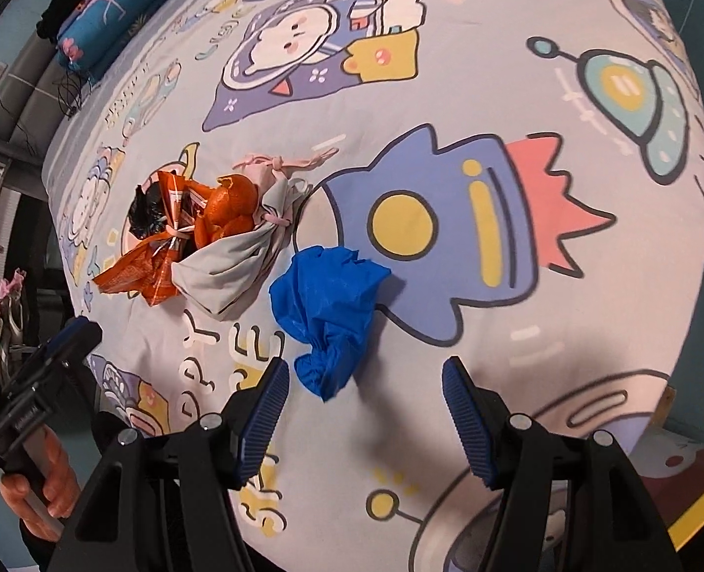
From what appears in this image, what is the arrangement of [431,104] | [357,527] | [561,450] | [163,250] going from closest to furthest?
[561,450]
[357,527]
[431,104]
[163,250]

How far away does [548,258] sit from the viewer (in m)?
0.15

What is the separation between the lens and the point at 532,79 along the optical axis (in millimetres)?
161

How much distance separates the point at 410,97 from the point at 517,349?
19.4cm

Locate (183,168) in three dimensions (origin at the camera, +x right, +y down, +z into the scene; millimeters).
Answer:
(-192, -131, 286)

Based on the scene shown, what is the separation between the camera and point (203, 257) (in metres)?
0.20

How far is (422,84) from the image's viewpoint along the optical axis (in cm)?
19.5

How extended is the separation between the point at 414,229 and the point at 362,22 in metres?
0.25

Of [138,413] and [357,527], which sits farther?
[138,413]

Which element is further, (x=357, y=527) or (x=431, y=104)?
(x=431, y=104)

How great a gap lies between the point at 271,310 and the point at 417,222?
0.11 meters

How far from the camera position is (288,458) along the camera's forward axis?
0.621 ft

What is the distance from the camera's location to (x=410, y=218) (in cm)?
18.6

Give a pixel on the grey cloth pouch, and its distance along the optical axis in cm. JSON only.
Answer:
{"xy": [239, 259], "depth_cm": 19.5}

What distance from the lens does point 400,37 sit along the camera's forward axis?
209 mm

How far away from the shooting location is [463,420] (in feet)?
0.31

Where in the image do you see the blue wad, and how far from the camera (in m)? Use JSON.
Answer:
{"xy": [330, 307], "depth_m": 0.158}

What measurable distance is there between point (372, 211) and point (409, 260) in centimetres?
4.3

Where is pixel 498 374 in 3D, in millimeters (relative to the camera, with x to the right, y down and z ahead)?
(82, 50, 152)
